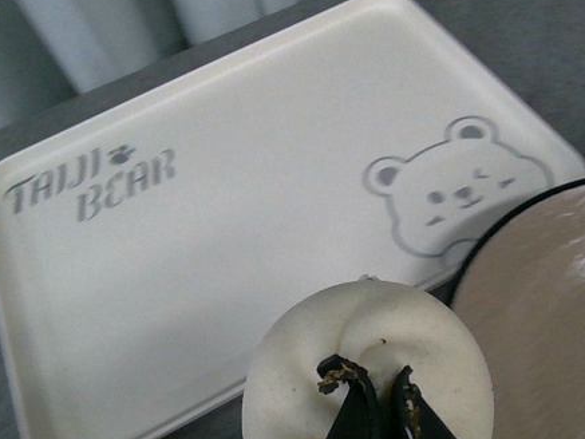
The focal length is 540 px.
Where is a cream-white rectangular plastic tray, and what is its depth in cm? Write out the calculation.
Location: (350, 146)
Edges: (1, 341), (494, 78)
Apparent size = √((494 - 1)² + (341 - 78)²) = 559 px
Physical size ≈ 37.9 cm
Depth = focal length · physical size / apparent size = 540 · 37.9 / 559 = 36.6 cm
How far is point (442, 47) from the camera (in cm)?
42.7
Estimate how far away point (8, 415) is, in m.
0.310
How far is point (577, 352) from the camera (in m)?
0.270
